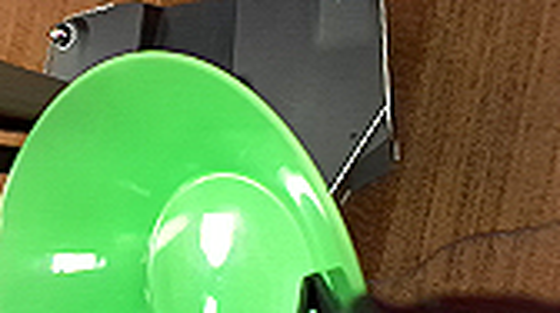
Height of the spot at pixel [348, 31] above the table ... 283 millimeters.
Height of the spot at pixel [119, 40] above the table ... 257 millimeters.
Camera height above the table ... 691 millimeters.
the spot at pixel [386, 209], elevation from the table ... 0 millimeters.
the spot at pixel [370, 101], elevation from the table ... 298 millimeters.
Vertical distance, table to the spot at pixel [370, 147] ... 302 millimeters.
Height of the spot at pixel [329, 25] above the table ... 283 millimeters.
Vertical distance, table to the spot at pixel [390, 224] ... 0 millimeters.
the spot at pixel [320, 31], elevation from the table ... 284 millimeters.
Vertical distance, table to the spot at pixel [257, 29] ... 281 millimeters.
